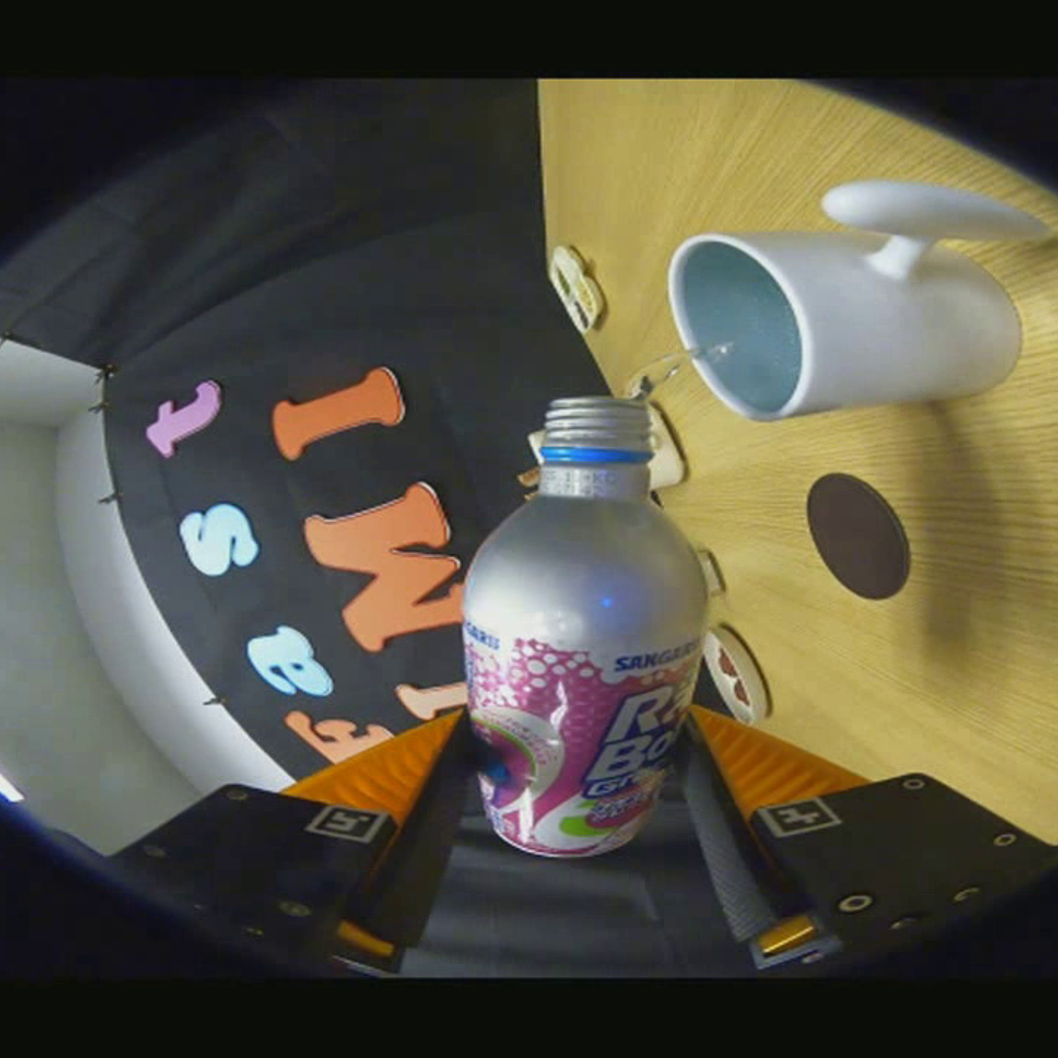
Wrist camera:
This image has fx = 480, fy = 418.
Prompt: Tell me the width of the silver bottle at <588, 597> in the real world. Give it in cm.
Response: 5.6

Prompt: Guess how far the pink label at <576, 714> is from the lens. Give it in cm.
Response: 10.3

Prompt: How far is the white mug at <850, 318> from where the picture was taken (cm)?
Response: 7.1

